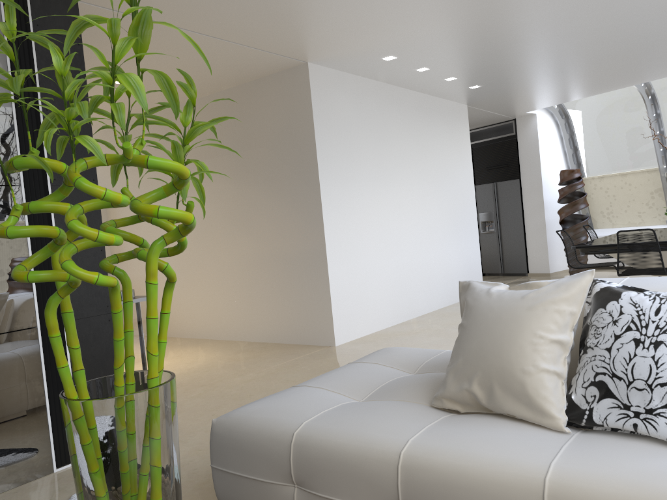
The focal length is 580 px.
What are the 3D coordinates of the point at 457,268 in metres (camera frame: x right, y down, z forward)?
(1.78, 0.27, 8.27)

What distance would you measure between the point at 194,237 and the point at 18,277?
6.34m

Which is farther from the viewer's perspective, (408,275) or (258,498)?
(408,275)

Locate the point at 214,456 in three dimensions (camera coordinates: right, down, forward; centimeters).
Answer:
(-49, 85, 237)

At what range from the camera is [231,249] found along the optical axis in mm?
6740

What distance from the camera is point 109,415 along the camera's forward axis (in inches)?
38.2

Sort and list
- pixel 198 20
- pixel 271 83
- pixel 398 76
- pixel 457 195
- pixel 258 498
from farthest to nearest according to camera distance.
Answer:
pixel 457 195 > pixel 398 76 > pixel 271 83 > pixel 198 20 > pixel 258 498

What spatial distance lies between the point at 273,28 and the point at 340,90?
157 cm

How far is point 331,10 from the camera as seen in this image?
14.8ft

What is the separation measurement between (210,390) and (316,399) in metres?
2.47

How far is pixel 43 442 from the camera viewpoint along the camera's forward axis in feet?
10.4

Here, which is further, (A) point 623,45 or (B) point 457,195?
(B) point 457,195

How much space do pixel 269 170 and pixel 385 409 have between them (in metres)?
4.42

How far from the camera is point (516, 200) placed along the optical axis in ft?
35.1

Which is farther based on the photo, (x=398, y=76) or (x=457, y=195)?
(x=457, y=195)

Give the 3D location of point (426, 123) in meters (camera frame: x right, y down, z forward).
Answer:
(1.26, -1.71, 7.78)

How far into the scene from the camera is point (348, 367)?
2.92 meters

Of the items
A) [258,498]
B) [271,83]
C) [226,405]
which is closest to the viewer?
[258,498]

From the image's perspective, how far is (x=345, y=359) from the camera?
208 inches

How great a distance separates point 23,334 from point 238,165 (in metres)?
3.77

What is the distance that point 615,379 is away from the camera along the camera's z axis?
1758 mm

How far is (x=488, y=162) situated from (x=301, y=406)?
9.59 m

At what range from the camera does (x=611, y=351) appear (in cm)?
180
